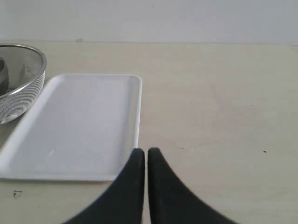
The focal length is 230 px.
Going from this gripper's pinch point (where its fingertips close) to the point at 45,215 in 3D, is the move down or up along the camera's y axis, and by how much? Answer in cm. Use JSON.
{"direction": "down", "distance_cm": 9.6}

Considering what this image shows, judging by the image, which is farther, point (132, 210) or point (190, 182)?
point (190, 182)

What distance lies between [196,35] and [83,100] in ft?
1.22

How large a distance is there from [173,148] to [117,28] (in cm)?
41.8

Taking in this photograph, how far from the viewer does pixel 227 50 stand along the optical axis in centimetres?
61.5

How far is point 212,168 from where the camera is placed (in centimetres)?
31.1

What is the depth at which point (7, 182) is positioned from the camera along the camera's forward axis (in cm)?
29.4

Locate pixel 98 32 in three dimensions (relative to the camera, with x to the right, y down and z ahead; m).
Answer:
(-0.139, -0.194, 0.643)

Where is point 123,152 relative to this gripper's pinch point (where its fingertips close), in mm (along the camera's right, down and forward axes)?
(-36, 41, 213)

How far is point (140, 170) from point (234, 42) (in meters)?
0.63

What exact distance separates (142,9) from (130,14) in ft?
0.12

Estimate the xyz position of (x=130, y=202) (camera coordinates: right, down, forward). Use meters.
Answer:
(-0.005, 0.030, 0.069)

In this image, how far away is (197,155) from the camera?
32.7 cm

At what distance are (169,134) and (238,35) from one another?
41.2cm

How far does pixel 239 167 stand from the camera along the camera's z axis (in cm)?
31.2

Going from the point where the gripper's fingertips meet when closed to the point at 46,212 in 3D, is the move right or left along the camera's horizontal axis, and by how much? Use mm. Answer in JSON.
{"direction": "left", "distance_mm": 115}

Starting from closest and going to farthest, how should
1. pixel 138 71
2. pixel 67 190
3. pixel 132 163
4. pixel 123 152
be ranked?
pixel 132 163
pixel 67 190
pixel 123 152
pixel 138 71

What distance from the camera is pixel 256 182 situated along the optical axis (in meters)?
0.29

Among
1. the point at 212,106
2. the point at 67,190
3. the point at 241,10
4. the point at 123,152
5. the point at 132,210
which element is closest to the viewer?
the point at 132,210

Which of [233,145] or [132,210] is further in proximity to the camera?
[233,145]

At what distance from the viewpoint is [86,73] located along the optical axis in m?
0.51

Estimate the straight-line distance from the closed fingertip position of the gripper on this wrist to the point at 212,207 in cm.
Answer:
18.8

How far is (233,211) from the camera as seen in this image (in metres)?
0.26

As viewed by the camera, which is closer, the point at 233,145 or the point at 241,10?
the point at 233,145

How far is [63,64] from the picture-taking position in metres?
0.55

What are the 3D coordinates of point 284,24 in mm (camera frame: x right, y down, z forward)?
(354, -200, 603)

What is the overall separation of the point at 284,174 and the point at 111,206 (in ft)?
1.02
